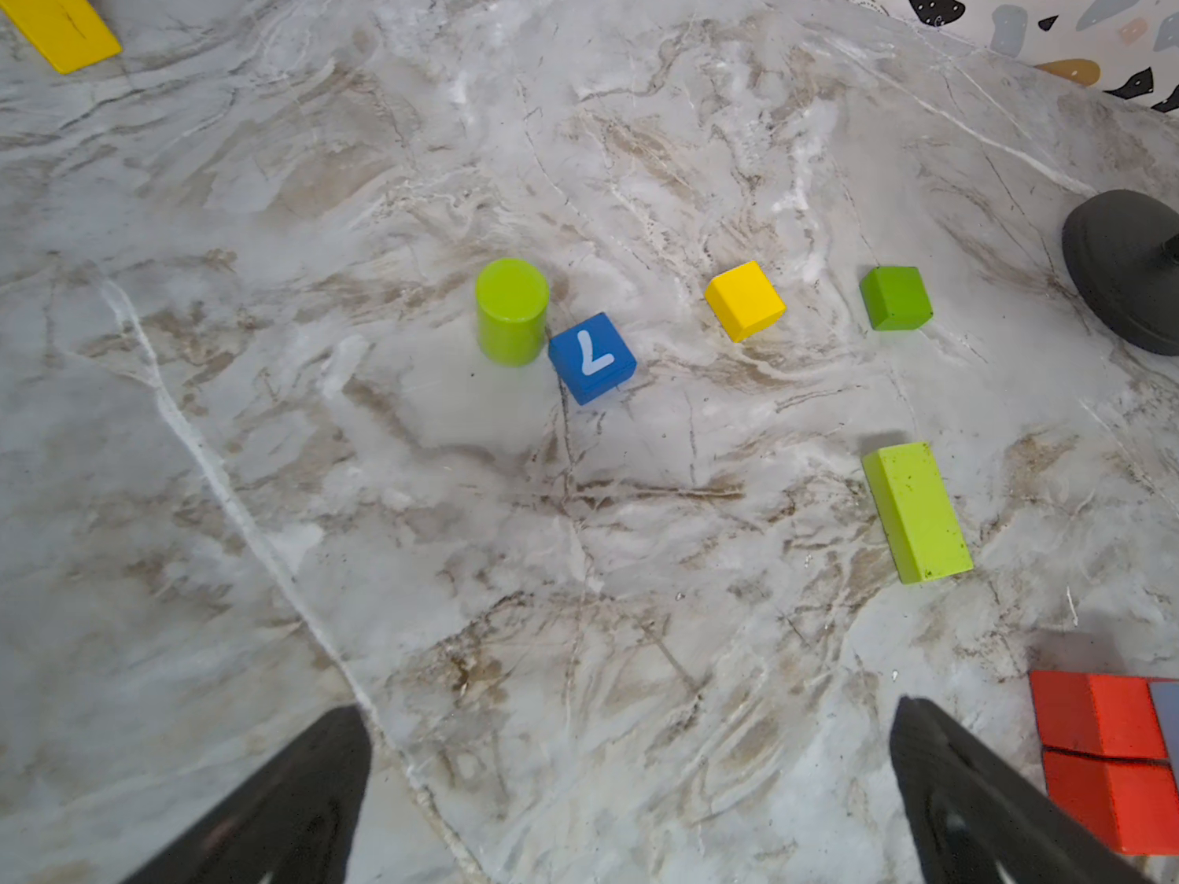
(1) If a divider were set up midway between the dark blue cube @ (593, 361) and the green cube @ (897, 302), which compartment would the dark blue cube @ (593, 361) end up in, from the camera's view: right or left?
Solution: left
(2) In this frame rotated by 180 degrees, is the lime green wooden cylinder @ (510, 285) to the left or right of the lime green brick @ (919, 518)?
Solution: right
(3) Would cropping away the right half of this picture keep the green cube @ (897, 302) in view?
Solution: no
(4) Which direction, right or left from the camera's perspective, does the dark blue cube @ (593, 361) travel if someone pushes it directly away from the lime green brick @ (919, 518)?
Solution: left
(5) Suppose someone rolled the yellow cube @ (746, 302) directly at the lime green wooden cylinder @ (510, 285). Would it head toward the right or left of the photo?
Solution: left
